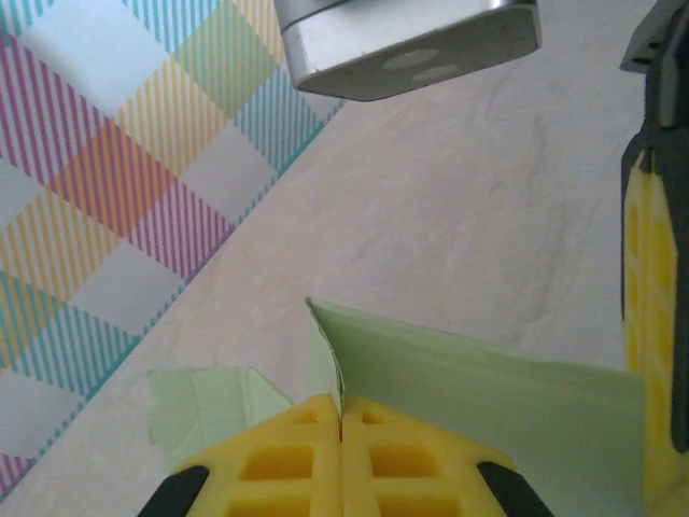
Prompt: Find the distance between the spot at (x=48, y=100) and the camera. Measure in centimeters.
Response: The depth is 37.2 centimeters.

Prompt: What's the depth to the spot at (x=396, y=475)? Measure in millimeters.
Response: About 71 millimeters from the camera.

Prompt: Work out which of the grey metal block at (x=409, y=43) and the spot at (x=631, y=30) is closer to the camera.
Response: The grey metal block at (x=409, y=43) is nearer the lens.

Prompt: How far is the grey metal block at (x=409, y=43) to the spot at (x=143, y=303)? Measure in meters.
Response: Roughly 0.491 meters in a straight line.

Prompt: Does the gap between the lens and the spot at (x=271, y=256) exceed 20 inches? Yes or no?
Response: no

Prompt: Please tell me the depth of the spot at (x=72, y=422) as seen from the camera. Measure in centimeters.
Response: It's about 45.6 centimeters away.

